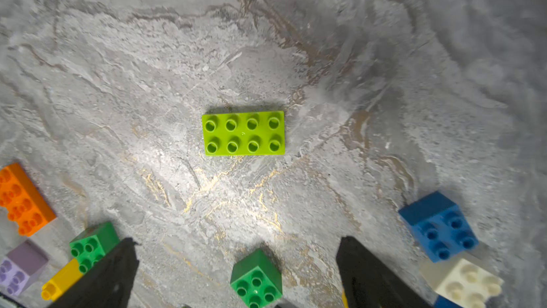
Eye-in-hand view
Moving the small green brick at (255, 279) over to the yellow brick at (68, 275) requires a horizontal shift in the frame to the left.
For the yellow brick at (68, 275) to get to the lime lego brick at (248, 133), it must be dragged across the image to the right.
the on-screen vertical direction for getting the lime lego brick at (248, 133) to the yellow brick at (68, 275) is down
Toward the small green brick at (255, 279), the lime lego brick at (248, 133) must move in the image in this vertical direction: down.
